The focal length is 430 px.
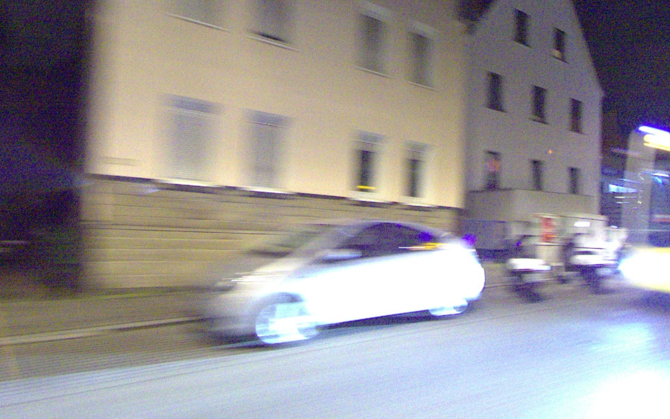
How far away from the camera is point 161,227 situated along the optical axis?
7.91m

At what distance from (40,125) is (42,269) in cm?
1547

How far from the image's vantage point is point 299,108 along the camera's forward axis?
9514 millimetres

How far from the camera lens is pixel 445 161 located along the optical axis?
12.1m

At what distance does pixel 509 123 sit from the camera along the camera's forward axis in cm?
1802

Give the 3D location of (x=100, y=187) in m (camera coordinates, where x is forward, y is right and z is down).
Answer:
(7.42, -4.18, -0.38)

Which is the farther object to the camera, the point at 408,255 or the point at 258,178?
the point at 258,178

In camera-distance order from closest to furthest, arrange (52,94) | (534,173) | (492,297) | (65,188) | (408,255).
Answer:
(408,255) < (492,297) < (65,188) < (534,173) < (52,94)

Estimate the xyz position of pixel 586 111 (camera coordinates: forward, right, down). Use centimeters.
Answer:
(2142, 1206, -453)

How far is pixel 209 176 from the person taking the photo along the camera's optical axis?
859cm

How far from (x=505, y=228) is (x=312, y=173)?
24.8 ft

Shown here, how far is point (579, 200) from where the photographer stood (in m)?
17.4

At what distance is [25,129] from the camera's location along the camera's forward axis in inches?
811

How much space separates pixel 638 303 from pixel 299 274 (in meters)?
6.34

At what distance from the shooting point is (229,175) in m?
8.58

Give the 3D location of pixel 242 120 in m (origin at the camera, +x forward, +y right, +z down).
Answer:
(8.79, -1.92, -1.77)

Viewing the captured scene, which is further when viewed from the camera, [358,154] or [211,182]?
[358,154]

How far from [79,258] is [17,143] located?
56.3 feet

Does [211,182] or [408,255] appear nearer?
[408,255]

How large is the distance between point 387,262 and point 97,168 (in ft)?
17.0

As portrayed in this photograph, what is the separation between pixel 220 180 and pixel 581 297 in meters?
7.18

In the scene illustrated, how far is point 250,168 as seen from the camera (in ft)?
29.9

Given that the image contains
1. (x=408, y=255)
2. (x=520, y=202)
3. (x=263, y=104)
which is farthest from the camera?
(x=520, y=202)
